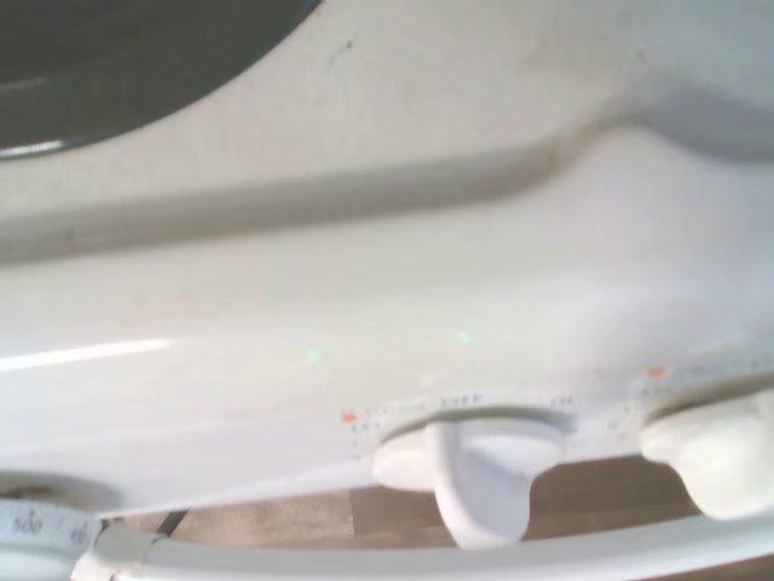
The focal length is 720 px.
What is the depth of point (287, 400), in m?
0.153
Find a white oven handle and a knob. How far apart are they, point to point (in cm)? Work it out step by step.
White oven handle: at (694, 544), depth ≈ 27.8 cm
Knob: at (479, 465), depth ≈ 17.4 cm
Difference in the image plane ≈ 10.8 cm
Depth difference = 27.8 - 17.4 = 10.4 cm
Total distance = √(difference in the image plane² + depth difference²) = √(10.8² + 10.4²) = 15.0 cm
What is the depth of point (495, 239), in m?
0.132
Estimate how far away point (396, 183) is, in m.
0.144
